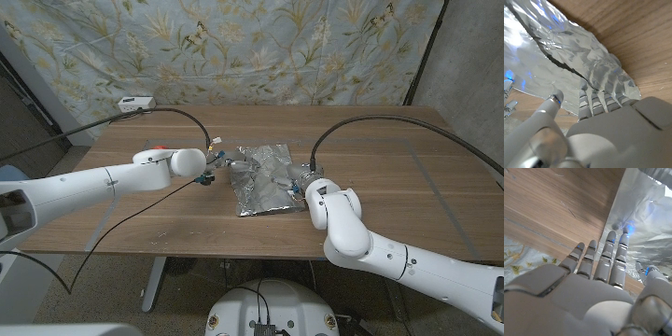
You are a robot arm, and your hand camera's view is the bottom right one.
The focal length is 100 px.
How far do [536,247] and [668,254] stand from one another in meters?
0.60

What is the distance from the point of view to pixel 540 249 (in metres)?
0.58

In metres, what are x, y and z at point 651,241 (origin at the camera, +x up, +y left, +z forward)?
(0.018, -0.111, 0.164)

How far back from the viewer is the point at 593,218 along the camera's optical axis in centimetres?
20.4

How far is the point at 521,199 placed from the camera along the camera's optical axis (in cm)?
26.0

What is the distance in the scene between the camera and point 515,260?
0.62 meters

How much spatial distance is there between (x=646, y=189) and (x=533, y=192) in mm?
200

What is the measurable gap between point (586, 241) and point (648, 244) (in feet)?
0.55

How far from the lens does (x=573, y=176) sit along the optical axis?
15.2cm

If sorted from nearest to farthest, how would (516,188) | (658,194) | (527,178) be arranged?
1. (658,194)
2. (527,178)
3. (516,188)

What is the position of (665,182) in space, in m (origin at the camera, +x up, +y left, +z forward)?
(0.070, -0.084, 0.100)

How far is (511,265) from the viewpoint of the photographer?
1.992 ft

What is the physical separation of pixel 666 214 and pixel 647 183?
4.5 cm

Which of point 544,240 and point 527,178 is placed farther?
point 544,240

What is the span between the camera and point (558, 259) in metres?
0.64

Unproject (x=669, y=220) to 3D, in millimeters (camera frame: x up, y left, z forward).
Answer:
(39, -110, 122)

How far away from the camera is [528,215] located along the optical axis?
12.31 inches

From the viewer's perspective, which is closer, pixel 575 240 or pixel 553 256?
pixel 575 240

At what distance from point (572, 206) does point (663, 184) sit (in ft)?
0.49

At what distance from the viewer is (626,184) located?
0.12 m

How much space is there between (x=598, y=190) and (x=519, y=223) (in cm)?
33.3

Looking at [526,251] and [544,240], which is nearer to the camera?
[544,240]

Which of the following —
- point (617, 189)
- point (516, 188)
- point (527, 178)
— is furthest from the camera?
point (516, 188)
